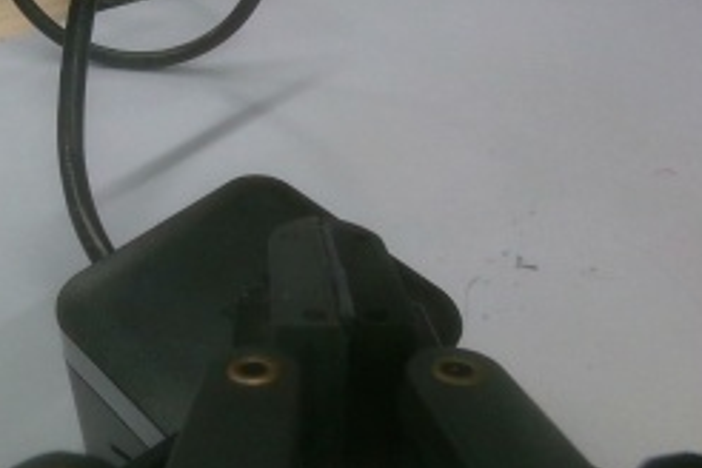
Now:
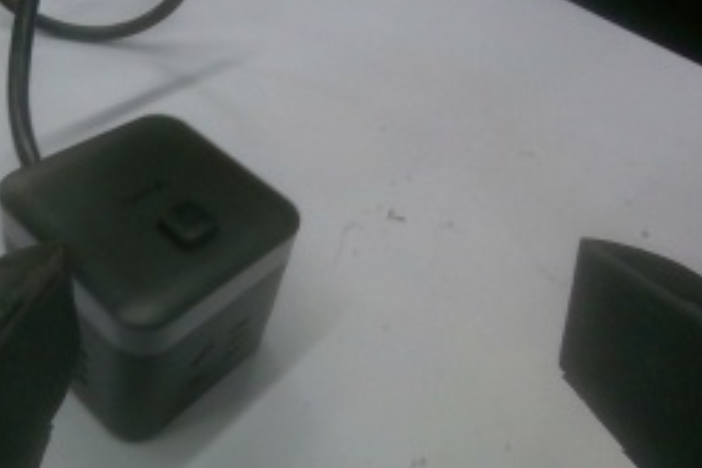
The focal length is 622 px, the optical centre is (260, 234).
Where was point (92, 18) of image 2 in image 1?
[147, 42]
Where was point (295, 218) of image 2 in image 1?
[458, 320]
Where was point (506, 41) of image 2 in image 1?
[612, 35]
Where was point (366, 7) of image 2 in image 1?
[448, 6]
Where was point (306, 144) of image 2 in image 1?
[406, 177]
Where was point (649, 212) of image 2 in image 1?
out of view
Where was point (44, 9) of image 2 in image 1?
[94, 38]
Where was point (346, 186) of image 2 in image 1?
[461, 229]
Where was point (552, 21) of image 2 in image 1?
[659, 7]
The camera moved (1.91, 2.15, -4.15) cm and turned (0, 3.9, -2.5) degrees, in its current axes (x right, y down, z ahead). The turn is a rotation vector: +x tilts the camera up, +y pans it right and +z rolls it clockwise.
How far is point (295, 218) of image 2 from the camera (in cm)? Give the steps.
Match in image 1: (458, 320)
Lens distortion: small
With the camera's turn undone = (458, 320) rotated by (0, -3.9, 2.5) degrees = (408, 326)
Parallax in x = 408 − 295 = 113 px
Pixels from centre = 408 − 260 = 148 px
Depth = (focal length × move right − pixels from centre × move ahead) / parallax = (622 × 1.91 − 148 × (-4.15)) / 113 = (1188.02 − (-614.2)) / 113 = 1802.22 / 113 = 15.9 cm
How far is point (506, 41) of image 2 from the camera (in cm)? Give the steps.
Match in image 1: (612, 35)
Lens distortion: small
With the camera's turn undone = (612, 35) rotated by (0, -3.9, 2.5) degrees = (566, 56)
Parallax in x = 566 − 506 = 60 px
Pixels from centre = 566 − 260 = 306 px
Depth = (focal length × move right − pixels from centre × move ahead) / parallax = (622 × 1.91 − 306 × (-4.15)) / 60 = (1188.02 − (-1269.9)) / 60 = 2457.92 / 60 = 41.0 cm
